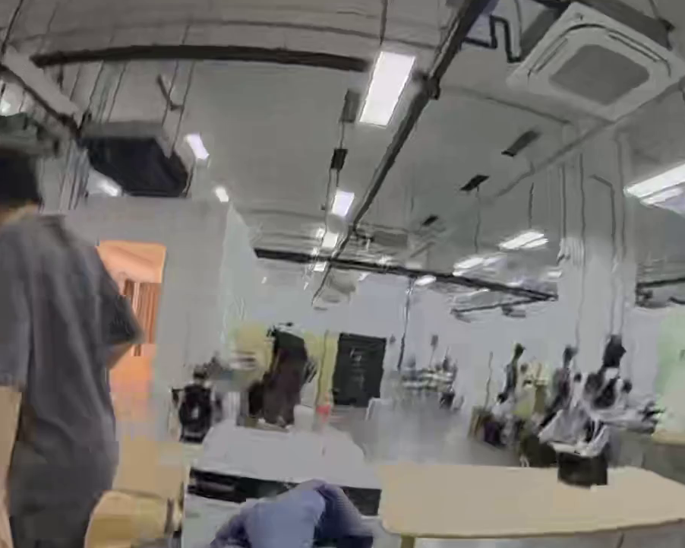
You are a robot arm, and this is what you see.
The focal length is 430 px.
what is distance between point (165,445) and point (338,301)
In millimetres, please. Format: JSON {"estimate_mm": 6362}
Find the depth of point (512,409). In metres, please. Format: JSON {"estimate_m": 5.788}
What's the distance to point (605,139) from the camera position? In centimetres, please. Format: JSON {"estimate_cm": 614.9}
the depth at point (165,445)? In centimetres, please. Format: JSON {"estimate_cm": 156.5}
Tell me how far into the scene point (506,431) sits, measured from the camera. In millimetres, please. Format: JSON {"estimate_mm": 5526}
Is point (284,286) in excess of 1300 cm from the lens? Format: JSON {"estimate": false}
